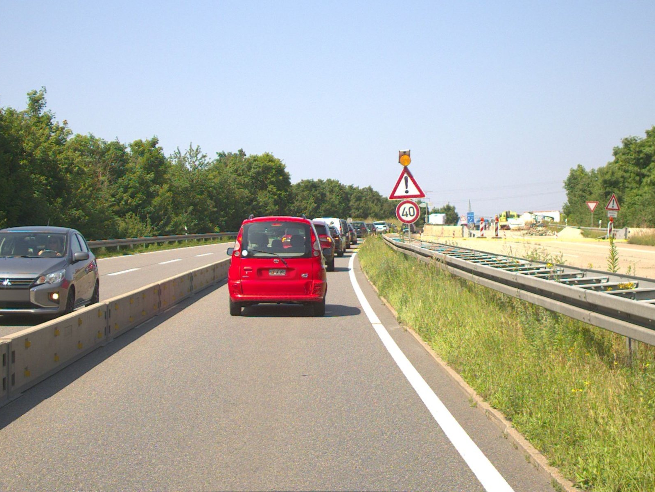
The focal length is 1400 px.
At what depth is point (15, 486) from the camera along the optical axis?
26.9 feet

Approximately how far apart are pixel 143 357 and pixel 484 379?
4.79 m

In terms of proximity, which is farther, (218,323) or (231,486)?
(218,323)

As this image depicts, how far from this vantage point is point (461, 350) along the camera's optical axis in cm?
1543

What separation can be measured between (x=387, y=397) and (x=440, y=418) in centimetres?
147

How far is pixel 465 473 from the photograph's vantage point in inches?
345

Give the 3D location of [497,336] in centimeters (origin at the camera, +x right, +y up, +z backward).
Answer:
(183, -97, -1512)

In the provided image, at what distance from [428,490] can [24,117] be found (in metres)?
57.3

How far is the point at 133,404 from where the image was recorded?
39.5ft

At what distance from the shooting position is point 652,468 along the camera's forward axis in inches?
296

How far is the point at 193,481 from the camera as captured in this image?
8.38 m

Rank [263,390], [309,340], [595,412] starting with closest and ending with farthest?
[595,412] < [263,390] < [309,340]

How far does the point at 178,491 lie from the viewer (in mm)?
8060

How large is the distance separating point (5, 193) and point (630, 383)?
1963 inches

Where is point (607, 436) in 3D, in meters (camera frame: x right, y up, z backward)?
(1.75, -1.18, -8.80)

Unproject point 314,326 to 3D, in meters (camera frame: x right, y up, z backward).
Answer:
(-0.19, -1.20, -21.16)

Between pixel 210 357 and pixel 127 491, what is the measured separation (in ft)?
26.4

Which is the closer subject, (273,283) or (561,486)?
(561,486)

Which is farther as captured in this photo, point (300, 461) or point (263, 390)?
point (263, 390)

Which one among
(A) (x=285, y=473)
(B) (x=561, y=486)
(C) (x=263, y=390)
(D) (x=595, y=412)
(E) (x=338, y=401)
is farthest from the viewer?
(C) (x=263, y=390)

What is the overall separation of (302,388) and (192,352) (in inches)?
151

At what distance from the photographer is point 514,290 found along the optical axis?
1714 centimetres

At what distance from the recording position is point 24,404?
11.8m
